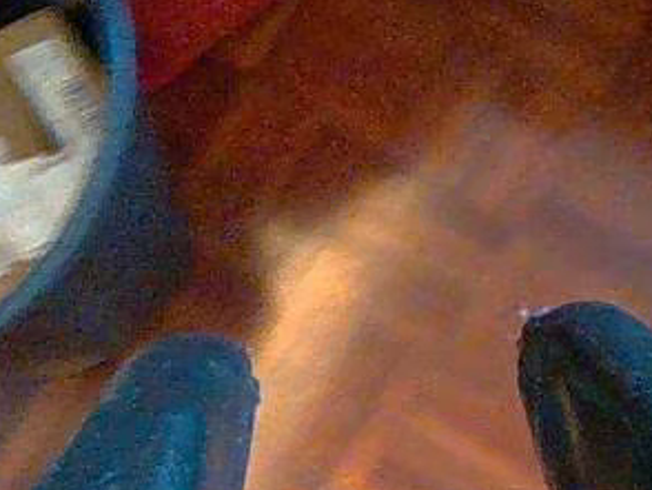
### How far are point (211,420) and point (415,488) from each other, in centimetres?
The distance is about 57.5 cm.

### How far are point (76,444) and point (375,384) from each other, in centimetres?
The distance is about 58.1 cm.

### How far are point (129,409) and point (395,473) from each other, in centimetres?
The distance is about 57.5 cm.

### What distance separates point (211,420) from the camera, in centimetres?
Maybe 7.6 cm.

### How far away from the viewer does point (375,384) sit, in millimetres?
That's 645 mm.

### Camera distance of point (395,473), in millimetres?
628 mm, roughly.

